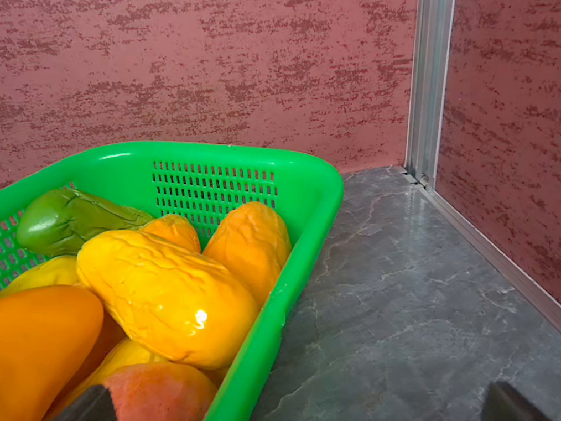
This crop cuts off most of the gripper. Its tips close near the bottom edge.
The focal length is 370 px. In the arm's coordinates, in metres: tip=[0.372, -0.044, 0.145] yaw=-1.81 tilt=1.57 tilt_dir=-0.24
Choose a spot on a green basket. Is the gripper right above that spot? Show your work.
Green basket: at (191, 180)
Going straight down, the gripper lands: below the picture
Offset right in the picture ~ -0.111 m
Offset up in the picture ~ 0.267 m
Picture right, in the arm's axes = (cos(yaw), sin(yaw)) = (cos(-1.81), sin(-1.81)) = (-0.237, -0.972)
Picture up, in the arm's axes = (-sin(yaw), cos(yaw)) = (0.972, -0.237)
Move = offset right * picture right + offset up * picture up = -0.111 * (-0.237, -0.972) + 0.267 * (0.972, -0.237) = (0.286, 0.045) m
Goal = tip + move = (0.372, -0.044) + (0.286, 0.045) = (0.658, 0.001) m
Length of the move = sqrt(0.286**2 + 0.045**2) = 0.290 m
Lined up (within 0.02 m)? 0.290 >= 0.02, so no
